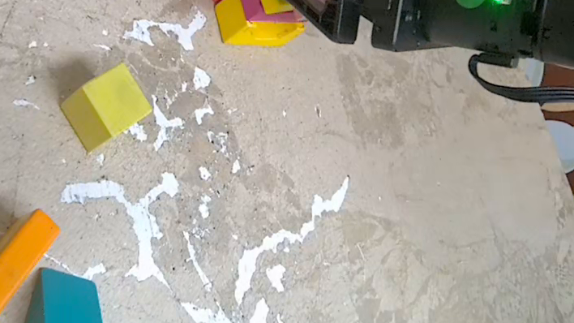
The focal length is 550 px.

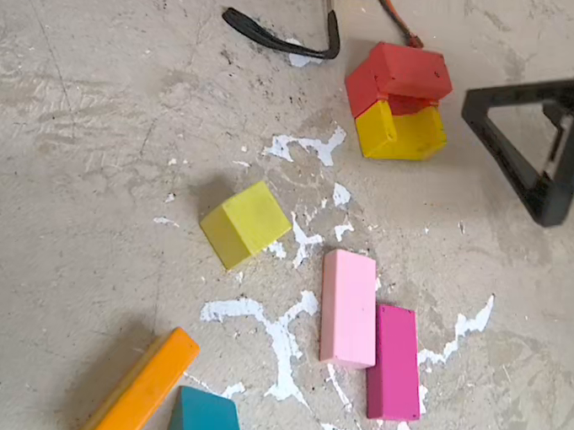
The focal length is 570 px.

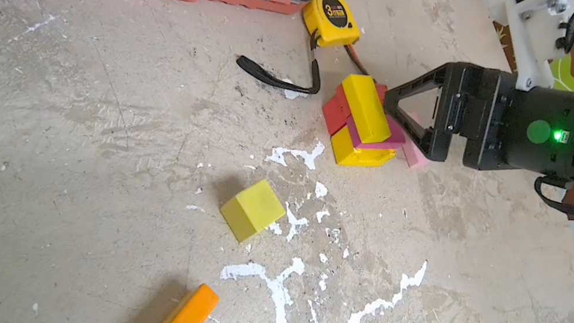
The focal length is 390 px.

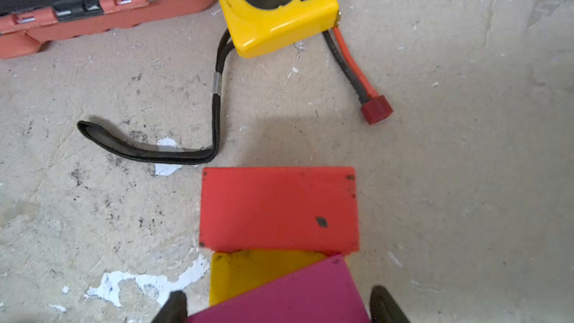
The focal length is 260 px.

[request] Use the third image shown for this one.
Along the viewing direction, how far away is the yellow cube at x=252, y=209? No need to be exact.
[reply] 28 centimeters
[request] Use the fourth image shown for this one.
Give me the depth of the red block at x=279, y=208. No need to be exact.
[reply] 10 centimeters
